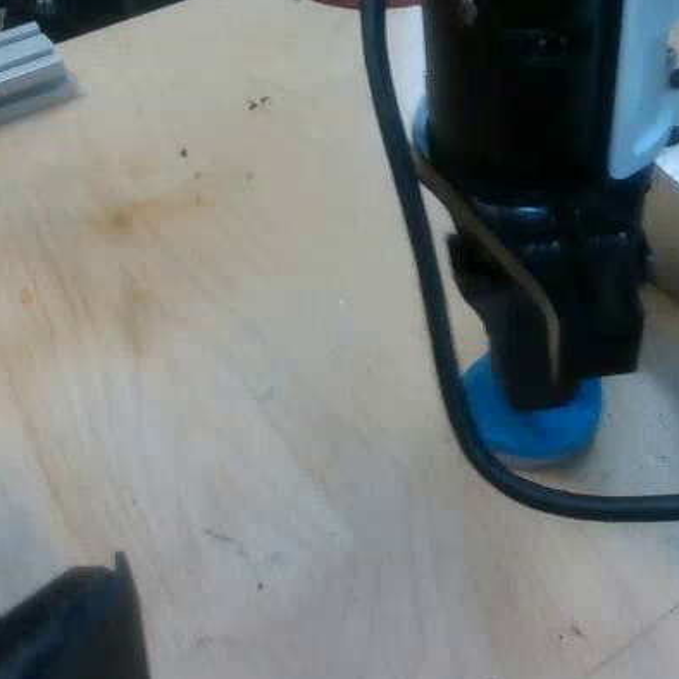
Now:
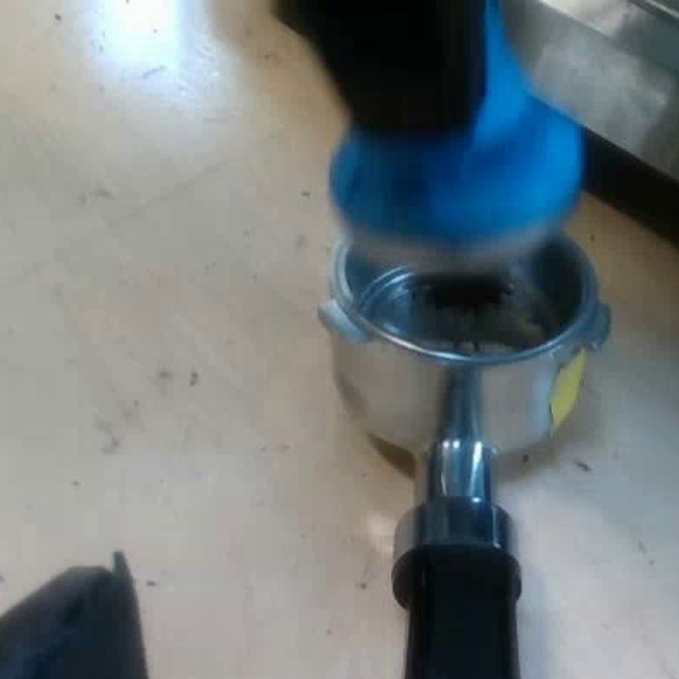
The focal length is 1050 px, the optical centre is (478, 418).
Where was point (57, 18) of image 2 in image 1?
hidden
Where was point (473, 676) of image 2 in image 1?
out of view
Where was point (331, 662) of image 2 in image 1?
out of view
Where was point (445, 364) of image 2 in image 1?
out of view
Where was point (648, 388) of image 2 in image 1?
out of view
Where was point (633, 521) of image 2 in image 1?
out of view
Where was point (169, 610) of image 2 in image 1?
out of view
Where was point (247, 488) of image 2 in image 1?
out of view
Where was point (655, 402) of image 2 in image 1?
out of view
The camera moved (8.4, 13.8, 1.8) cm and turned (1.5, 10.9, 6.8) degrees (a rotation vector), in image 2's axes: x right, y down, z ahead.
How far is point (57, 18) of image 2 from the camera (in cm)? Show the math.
Same point in image 1: hidden, so can't triangulate
Depth by eye ≈ 36.4 cm
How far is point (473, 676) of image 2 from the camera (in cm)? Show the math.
Same point in image 1: out of view, so can't triangulate
Depth by eye ≈ 18.5 cm
